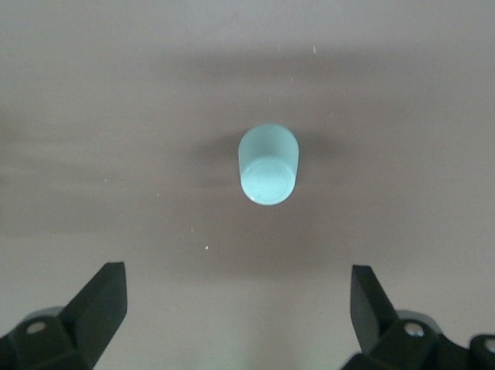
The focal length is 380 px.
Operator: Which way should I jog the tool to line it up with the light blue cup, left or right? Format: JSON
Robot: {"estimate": "right"}
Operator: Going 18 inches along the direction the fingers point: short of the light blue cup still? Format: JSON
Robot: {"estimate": false}
